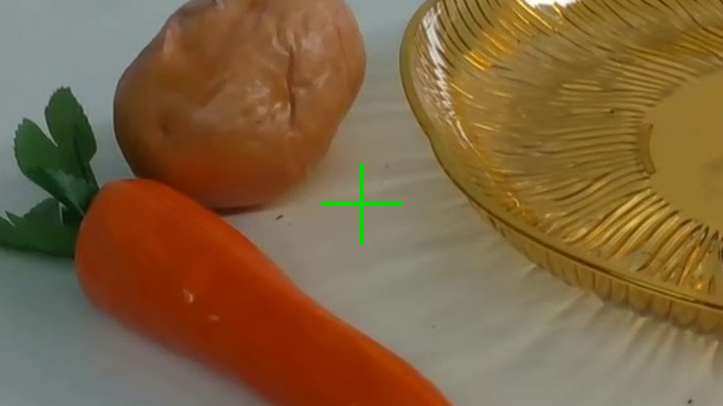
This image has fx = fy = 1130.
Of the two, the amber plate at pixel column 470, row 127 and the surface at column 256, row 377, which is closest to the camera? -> The surface at column 256, row 377.
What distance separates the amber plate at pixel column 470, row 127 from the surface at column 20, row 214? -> Approximately 14.6 centimeters.
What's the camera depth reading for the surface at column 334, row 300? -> Approximately 32.2 centimeters.
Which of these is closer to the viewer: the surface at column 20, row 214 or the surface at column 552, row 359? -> The surface at column 552, row 359.
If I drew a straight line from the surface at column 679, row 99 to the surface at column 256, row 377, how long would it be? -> Approximately 18.8 centimeters.
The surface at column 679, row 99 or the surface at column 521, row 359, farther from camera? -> The surface at column 679, row 99.
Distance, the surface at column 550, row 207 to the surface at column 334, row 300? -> Approximately 7.1 centimeters.
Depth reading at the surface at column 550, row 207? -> Approximately 34.3 centimeters.
